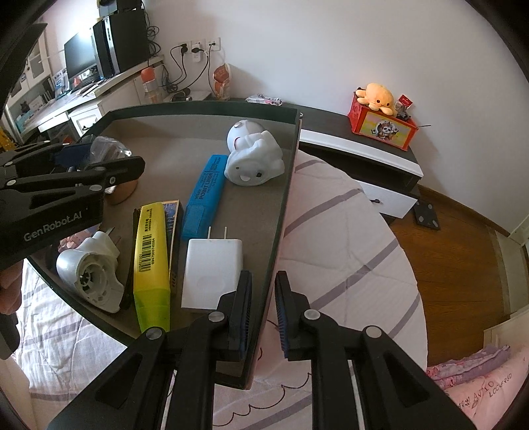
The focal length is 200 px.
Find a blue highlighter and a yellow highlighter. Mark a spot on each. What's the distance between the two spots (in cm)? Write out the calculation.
Blue highlighter: at (205, 195), depth ~ 16.6 cm
Yellow highlighter: at (152, 261), depth ~ 11.8 cm
Gap across the image ~ 5.4 cm
Depth gap = 16.6 - 11.8 = 4.8 cm
Straight-line distance = sqrt(gap across the image**2 + depth gap**2) = sqrt(5.4**2 + 4.8**2) = 7.2 cm
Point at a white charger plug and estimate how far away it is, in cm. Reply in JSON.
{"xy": [212, 271], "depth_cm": 12.5}
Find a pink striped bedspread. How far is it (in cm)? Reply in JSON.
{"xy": [347, 232], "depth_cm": 16.8}
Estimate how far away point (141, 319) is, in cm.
10.1
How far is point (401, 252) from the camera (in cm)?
15.9
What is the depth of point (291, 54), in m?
0.724
